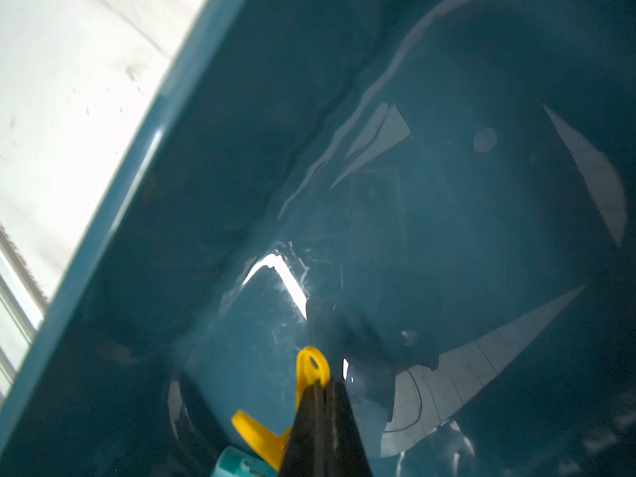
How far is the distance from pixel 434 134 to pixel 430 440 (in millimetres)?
114

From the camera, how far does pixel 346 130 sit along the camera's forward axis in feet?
0.335

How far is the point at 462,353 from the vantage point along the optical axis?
10.9cm

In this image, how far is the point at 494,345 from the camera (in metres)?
0.106

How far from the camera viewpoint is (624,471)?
0.336ft

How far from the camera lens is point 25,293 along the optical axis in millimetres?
154

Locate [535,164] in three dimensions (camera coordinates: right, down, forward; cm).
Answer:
(7.3, -2.3, 9.2)

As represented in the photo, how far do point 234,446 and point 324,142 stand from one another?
5.29 inches

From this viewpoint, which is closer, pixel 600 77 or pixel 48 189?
pixel 600 77

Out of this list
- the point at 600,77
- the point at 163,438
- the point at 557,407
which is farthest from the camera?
the point at 163,438

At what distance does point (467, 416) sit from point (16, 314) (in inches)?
9.05

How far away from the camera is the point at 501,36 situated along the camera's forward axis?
88mm

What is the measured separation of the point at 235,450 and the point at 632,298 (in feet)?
0.551

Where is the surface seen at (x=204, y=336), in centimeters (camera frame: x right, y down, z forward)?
(-5.1, 4.1, 13.0)

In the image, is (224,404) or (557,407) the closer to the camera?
(557,407)

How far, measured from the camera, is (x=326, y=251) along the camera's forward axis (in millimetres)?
113

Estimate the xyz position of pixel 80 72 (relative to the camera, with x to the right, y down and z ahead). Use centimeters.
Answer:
(-10.6, -6.9, 12.9)

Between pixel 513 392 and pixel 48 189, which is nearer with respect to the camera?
pixel 513 392

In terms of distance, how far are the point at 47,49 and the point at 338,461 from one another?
0.628 feet

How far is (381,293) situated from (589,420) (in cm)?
8.9

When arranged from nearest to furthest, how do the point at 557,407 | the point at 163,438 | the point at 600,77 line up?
the point at 600,77 → the point at 557,407 → the point at 163,438

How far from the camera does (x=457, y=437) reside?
0.114 m

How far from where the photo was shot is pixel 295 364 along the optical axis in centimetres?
12.4
